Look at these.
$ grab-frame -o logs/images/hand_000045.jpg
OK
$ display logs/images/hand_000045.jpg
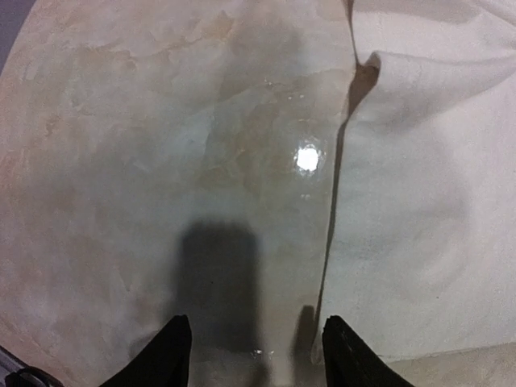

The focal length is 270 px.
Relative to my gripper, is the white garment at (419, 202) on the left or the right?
right
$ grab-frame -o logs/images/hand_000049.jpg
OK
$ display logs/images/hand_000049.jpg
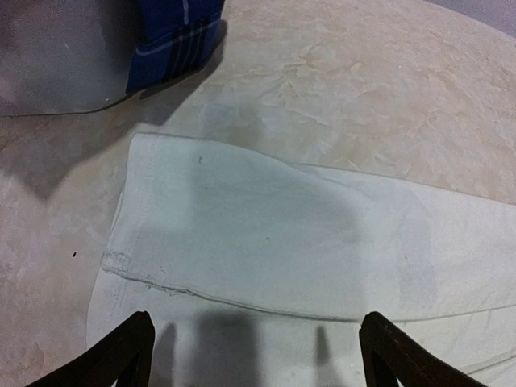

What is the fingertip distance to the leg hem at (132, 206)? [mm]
125
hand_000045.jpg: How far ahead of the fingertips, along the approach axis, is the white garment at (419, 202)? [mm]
42
